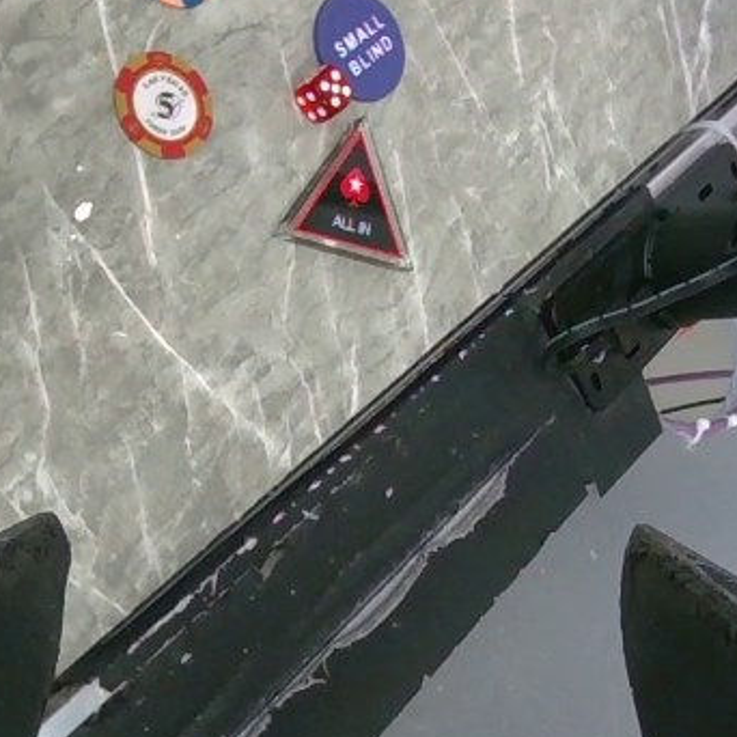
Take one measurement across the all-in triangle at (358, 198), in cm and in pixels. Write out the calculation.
Actual size ≈ 5.1 cm
Edges: (344, 252), (372, 146)
Size in the image = sqrt((372 - 344)^2 + (252 - 146)^2) = 110 px
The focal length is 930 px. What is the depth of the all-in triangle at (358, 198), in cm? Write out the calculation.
Distance from the camera = focal length * actual size / size in the image = 930 * 5.1 / 110 = 43.1 cm
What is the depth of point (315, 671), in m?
0.404
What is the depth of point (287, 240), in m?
0.394
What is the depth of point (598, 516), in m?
0.517
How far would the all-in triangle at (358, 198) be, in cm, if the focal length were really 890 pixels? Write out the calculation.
Distance from the camera = focal length * actual size / size in the image = 890 * 5.1 / 110 = 41.3 cm
